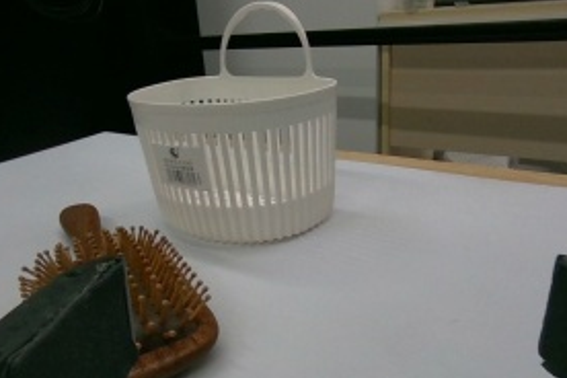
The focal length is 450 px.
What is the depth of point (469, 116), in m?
1.385
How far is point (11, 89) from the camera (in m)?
1.326
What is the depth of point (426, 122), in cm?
145.9
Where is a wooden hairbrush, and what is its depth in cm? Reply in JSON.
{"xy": [177, 327], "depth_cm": 21.0}
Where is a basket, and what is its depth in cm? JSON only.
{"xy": [235, 132], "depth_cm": 27.7}
